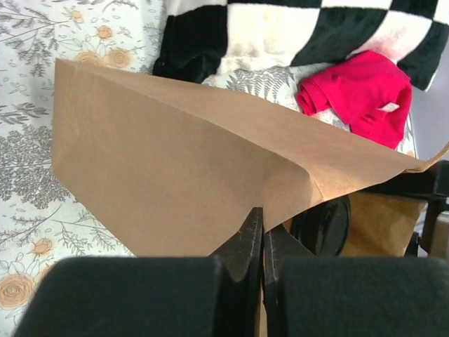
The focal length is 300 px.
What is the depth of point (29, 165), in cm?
37.7
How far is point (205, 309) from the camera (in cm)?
3.2
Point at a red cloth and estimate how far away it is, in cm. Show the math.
Location: (363, 83)
Opposite edges: (346, 123), (374, 52)
Apparent size = √((374 − 346)² + (123 − 52)²) = 76 px
Physical size ≈ 15.7 cm
Depth = focal length × physical size / apparent size = 300 × 15.7 / 76 = 62.0 cm
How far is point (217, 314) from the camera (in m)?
0.036
